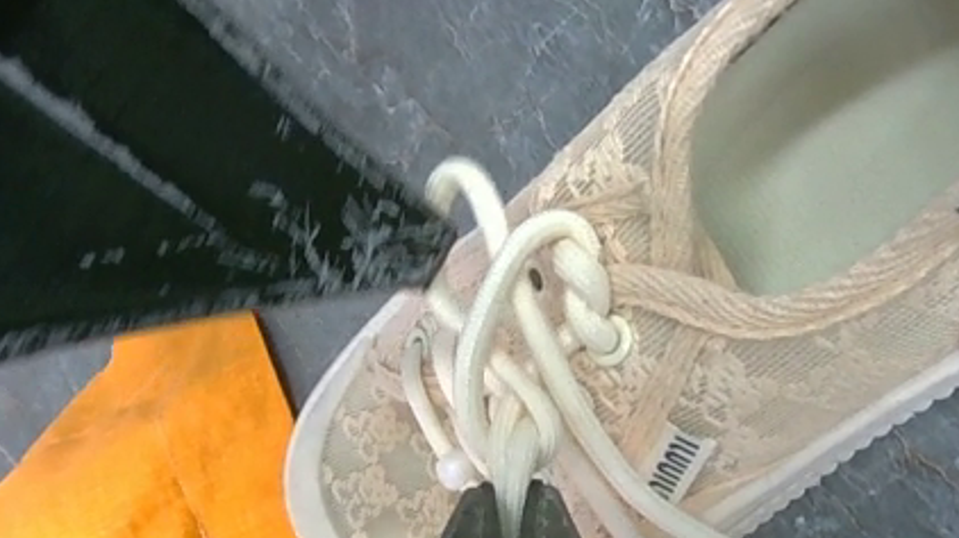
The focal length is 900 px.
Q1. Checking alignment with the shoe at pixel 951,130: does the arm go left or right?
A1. right

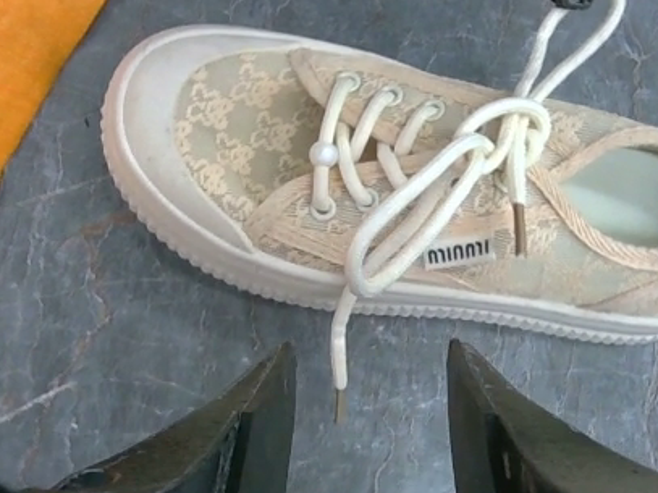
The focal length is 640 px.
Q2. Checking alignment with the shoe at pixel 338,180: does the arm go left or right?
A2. left

